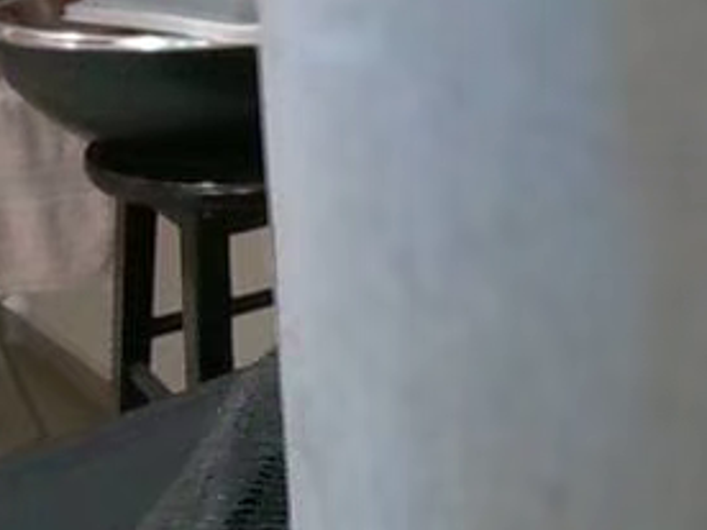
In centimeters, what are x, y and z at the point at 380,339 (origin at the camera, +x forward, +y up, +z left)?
(5.6, -0.4, -0.2)

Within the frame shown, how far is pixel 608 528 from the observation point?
0.05 m

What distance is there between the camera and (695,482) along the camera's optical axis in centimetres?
5.2

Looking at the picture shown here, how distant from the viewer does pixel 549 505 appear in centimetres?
5.4

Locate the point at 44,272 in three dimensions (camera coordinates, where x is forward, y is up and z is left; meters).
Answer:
(0.844, -0.005, 0.240)

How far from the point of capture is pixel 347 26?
0.168 feet

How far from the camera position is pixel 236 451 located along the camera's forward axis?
0.235ft

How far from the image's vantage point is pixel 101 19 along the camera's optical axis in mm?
654

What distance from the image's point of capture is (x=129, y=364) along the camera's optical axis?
0.89m

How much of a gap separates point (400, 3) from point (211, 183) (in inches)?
23.55

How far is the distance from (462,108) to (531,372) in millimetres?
14

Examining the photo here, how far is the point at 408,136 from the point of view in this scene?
0.167 feet

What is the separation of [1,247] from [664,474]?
814mm

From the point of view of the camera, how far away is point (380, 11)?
50 mm

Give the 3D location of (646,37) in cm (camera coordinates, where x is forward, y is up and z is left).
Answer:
(4.4, 1.0, -1.3)
